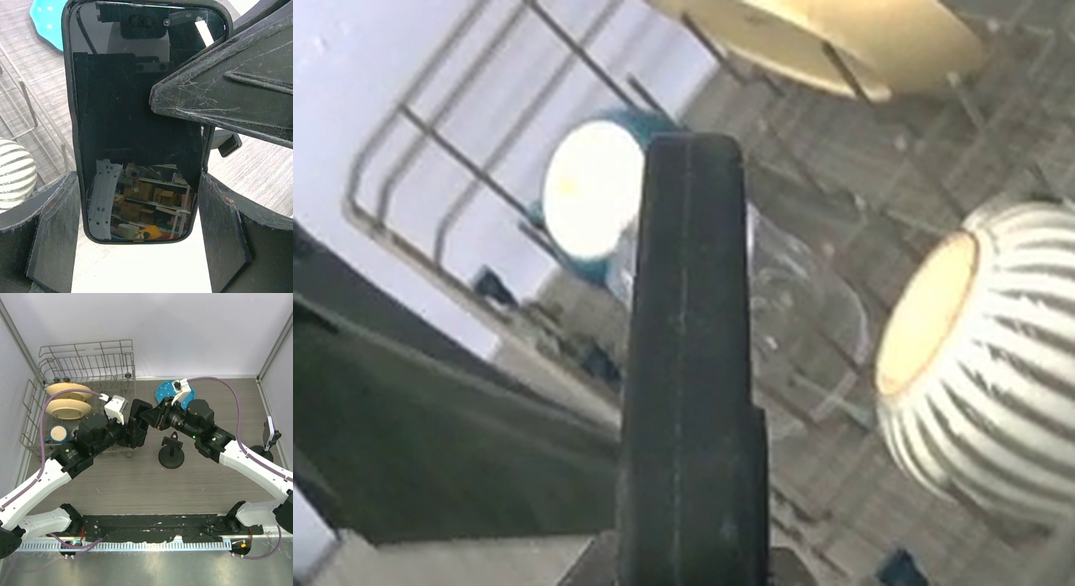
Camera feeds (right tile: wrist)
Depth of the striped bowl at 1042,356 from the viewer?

339 mm

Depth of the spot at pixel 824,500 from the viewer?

510 mm

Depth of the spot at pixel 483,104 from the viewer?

694 mm

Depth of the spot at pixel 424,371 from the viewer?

198 mm

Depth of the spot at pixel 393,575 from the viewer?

677 mm

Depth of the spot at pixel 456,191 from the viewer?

706 mm

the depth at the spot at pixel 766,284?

464 mm

